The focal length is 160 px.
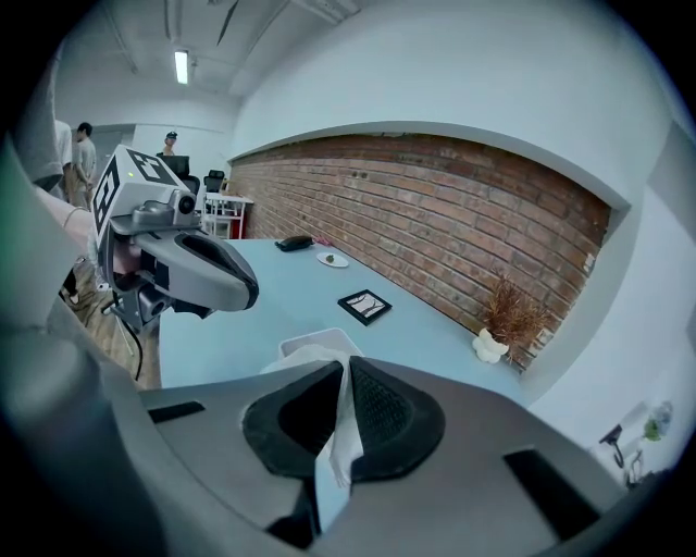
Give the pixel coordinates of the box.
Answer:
[312,345]

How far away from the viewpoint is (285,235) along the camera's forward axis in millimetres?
1404

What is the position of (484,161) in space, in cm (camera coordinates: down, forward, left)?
(-43.3, 43.2, -50.2)

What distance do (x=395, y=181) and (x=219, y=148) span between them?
181.21 inches

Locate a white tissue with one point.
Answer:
(339, 426)

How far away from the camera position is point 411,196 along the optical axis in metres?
0.653

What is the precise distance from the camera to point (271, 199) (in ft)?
5.113

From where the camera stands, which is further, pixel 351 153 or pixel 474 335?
pixel 351 153

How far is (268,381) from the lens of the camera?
0.216 feet

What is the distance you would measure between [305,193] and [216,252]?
1.210 meters

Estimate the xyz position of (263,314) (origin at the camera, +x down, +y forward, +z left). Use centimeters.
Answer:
(8.8, 35.5, 20.2)

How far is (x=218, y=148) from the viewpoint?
2616 millimetres

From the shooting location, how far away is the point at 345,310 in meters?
0.464

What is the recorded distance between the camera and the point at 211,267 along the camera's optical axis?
0.101 metres

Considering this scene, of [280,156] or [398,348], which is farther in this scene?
[280,156]

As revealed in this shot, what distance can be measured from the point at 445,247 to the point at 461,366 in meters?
0.434

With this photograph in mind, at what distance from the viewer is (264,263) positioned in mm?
564

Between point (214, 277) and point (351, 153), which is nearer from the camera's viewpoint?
point (214, 277)

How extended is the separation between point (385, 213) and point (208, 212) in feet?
8.177
